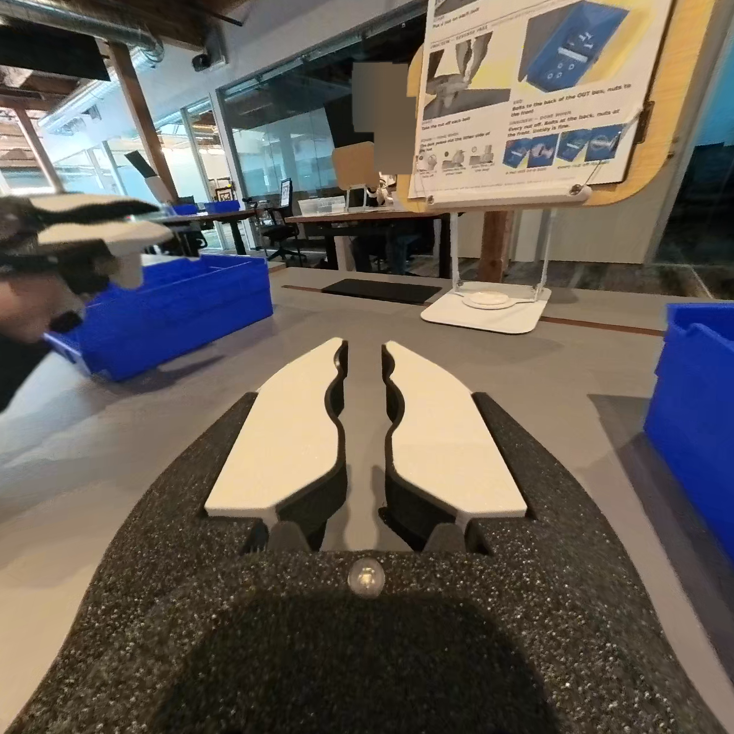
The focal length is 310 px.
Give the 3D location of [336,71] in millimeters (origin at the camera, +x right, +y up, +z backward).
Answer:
(-374, 3686, -3839)

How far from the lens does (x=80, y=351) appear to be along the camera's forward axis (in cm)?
36.0

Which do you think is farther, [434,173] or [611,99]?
[434,173]

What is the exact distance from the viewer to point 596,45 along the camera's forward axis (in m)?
0.35

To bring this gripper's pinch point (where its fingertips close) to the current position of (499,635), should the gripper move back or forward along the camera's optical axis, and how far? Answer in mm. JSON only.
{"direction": "back", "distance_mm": 100}

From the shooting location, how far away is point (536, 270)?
313.8 centimetres

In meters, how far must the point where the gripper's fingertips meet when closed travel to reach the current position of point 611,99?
0.46

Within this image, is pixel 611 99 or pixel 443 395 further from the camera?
pixel 611 99

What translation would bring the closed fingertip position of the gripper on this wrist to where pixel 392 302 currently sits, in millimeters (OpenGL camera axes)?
(47, 110, -435)

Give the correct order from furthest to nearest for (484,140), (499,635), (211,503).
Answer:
1. (484,140)
2. (211,503)
3. (499,635)

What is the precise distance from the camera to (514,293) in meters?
0.55

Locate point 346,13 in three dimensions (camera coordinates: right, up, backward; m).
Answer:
(-0.229, 3.883, -3.383)

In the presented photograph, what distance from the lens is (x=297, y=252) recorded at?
4.79 m

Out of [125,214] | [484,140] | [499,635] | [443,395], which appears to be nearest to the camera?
[499,635]

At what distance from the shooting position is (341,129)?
185.2 centimetres

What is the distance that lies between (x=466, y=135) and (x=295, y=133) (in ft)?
17.35

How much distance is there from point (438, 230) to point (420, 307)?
141.72 inches

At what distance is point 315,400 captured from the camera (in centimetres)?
9.1

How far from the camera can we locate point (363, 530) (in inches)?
7.85

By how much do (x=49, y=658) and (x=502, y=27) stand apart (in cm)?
71.2

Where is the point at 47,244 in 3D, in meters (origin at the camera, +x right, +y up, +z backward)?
(-0.246, 0.094, -0.237)

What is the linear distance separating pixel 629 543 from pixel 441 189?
47.9 cm

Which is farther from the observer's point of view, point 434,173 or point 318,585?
point 434,173

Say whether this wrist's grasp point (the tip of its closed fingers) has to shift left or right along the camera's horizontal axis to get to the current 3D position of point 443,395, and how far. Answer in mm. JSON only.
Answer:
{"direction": "right", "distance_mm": 23}

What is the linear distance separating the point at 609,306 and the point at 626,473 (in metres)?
0.36

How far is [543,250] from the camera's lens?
3367mm

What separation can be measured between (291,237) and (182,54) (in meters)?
3.46
